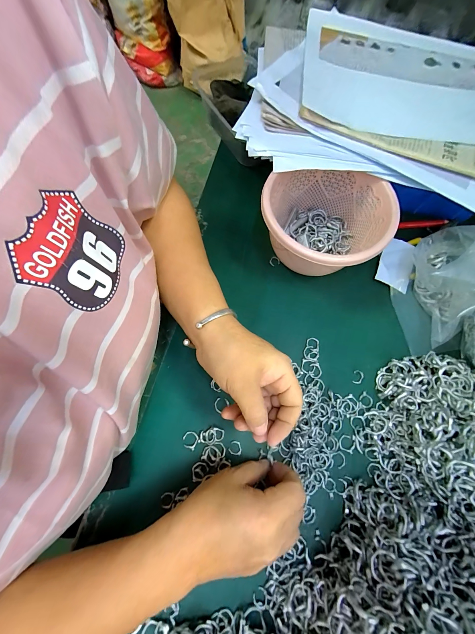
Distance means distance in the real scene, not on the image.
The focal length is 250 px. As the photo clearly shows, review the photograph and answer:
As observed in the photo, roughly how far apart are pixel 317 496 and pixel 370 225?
320 millimetres

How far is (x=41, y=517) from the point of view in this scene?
0.161 meters

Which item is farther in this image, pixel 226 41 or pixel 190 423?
pixel 226 41

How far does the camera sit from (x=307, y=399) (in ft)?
0.925

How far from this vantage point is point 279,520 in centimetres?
18.9

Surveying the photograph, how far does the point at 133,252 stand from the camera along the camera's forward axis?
0.610 ft

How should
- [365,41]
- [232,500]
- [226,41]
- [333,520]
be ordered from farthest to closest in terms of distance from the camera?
[226,41], [365,41], [333,520], [232,500]

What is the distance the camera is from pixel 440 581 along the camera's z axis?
19.3cm

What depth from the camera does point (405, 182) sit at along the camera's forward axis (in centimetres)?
27.6

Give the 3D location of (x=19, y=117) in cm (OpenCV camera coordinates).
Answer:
(-9.5, -8.7, 10.7)

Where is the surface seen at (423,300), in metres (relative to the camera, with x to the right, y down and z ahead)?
(0.249, -0.022, 0.329)

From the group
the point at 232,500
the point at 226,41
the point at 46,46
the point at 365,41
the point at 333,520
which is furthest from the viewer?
the point at 226,41

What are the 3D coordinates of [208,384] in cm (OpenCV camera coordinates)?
(-3.5, 8.1, 29.4)

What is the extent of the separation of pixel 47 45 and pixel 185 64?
7.084 ft

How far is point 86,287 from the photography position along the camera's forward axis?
0.498 feet

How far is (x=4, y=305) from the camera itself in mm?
117

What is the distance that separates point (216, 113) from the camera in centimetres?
36.8

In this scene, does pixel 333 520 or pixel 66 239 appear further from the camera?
pixel 333 520

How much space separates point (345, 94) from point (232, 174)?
0.193 metres

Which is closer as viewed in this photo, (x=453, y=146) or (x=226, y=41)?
(x=453, y=146)

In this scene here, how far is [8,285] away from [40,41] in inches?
4.33

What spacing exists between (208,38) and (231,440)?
7.085ft

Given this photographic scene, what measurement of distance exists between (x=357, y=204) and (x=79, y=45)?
1.017 ft
